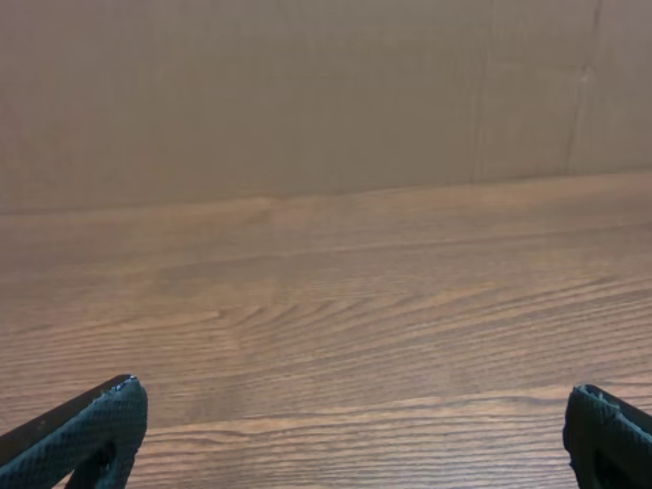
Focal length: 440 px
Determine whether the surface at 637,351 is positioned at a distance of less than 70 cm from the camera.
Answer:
yes
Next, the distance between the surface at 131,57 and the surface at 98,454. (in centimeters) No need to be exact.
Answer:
~55 cm
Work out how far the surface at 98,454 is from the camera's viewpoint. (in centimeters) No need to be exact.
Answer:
~8 cm
